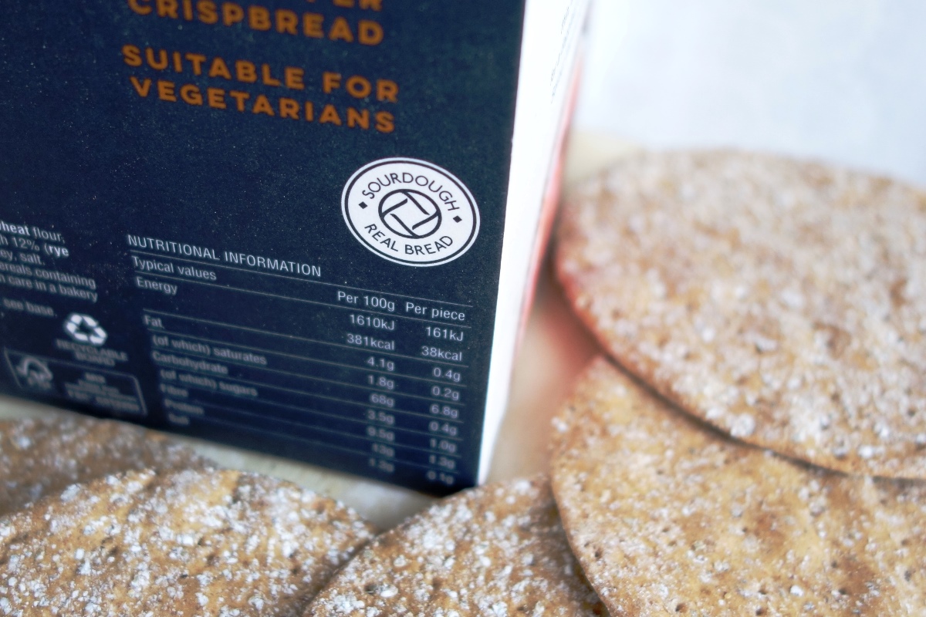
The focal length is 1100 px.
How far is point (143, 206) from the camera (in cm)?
17.7
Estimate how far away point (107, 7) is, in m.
0.157
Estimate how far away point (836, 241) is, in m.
0.250
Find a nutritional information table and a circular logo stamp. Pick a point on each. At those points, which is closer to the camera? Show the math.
Nutritional information table: pixel (314, 367), depth ≈ 19.3 cm
Circular logo stamp: pixel (410, 212), depth ≈ 16.6 cm
Comparison: 16.6 < 19.3
Closer to the camera: circular logo stamp
